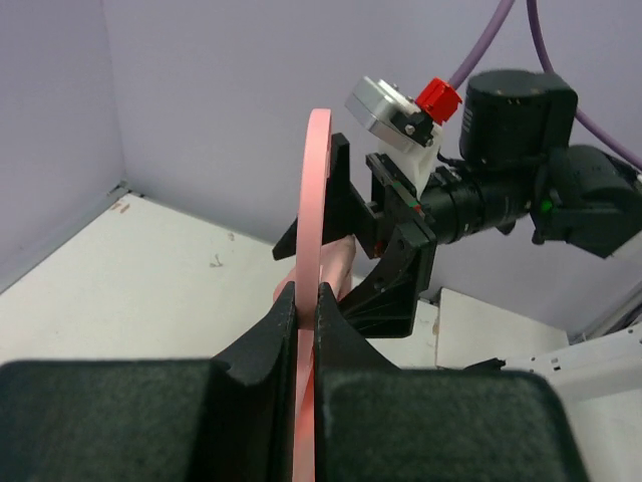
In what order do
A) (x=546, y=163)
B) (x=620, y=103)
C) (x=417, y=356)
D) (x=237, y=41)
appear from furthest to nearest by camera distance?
(x=417, y=356) → (x=237, y=41) → (x=620, y=103) → (x=546, y=163)

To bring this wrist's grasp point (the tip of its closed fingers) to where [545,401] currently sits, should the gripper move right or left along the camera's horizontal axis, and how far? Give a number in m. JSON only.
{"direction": "right", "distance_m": 0.027}

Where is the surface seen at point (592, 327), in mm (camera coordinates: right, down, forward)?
(530, 167, 773)

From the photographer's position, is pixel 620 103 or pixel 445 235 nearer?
pixel 445 235

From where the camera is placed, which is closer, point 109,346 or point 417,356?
point 109,346

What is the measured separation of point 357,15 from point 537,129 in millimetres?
405

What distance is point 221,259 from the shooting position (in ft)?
2.476

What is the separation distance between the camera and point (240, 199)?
2.703 feet

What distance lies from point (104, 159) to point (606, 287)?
1013mm

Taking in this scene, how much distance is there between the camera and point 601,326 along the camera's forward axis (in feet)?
2.463

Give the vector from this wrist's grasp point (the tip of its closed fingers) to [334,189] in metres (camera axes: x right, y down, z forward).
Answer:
(0.014, -0.071, 0.183)

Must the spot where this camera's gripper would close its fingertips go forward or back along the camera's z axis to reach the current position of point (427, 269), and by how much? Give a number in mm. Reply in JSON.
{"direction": "forward", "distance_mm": 104}

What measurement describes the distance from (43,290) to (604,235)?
74.6cm

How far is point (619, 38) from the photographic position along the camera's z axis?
0.508 metres

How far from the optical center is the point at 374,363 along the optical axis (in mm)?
81

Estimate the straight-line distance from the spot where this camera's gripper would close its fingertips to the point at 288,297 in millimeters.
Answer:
20

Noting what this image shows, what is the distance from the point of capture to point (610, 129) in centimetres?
57.0

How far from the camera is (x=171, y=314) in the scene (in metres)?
0.642

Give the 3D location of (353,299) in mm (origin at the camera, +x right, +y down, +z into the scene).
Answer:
(18, 39, 274)

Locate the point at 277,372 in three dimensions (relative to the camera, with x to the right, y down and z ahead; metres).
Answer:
(-0.010, 0.024, 0.075)

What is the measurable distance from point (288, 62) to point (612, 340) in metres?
0.595

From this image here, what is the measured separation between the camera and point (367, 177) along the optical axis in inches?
28.02

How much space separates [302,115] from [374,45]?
16.7cm

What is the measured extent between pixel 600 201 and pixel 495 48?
1.191ft

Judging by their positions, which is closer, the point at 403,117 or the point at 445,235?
the point at 403,117

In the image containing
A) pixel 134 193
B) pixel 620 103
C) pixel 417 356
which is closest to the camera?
pixel 620 103

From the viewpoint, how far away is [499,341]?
0.749 metres
